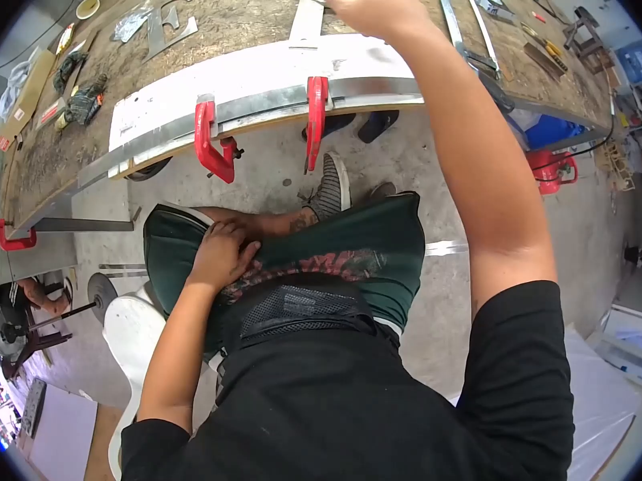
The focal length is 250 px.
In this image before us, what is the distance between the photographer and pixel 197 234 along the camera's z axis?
1.413ft

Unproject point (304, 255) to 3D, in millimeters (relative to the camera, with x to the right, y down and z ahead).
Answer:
(-31, 28, 456)

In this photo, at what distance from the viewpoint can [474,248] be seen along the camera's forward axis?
204mm

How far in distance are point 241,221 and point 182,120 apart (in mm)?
286

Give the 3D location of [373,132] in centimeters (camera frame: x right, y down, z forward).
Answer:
(23.9, -49.3, 103.4)

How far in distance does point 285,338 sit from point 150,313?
2.039ft

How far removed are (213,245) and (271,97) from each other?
25.8 centimetres

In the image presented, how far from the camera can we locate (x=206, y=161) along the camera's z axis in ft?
0.746

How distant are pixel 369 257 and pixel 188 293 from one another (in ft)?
1.055

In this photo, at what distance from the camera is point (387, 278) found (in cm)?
45.0

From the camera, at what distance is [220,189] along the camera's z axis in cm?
102.3

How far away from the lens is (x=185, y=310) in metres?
0.322

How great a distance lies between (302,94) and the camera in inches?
9.22

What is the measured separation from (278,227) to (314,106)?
1.223ft

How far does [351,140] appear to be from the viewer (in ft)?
3.386

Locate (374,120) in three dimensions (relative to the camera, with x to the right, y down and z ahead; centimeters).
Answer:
(24.3, -55.0, 102.0)

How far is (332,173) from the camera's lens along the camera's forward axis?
60.3 cm

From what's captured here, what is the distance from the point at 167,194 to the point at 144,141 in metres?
0.933
